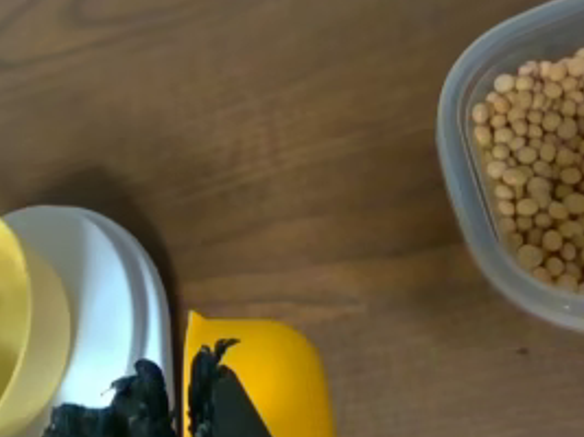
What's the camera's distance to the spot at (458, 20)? approx. 364 millimetres
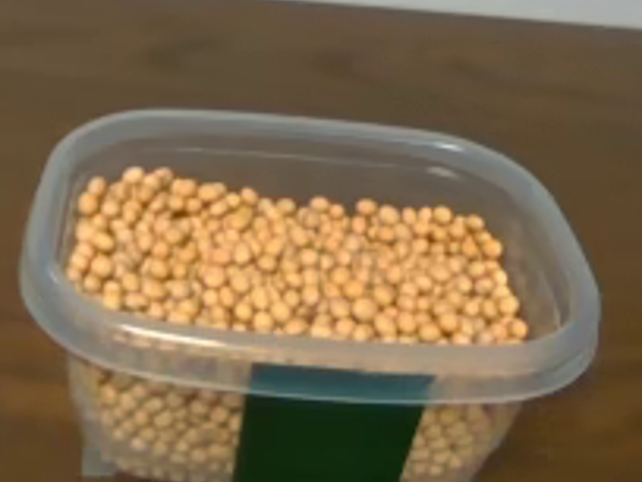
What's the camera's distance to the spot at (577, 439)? approx. 360 millimetres
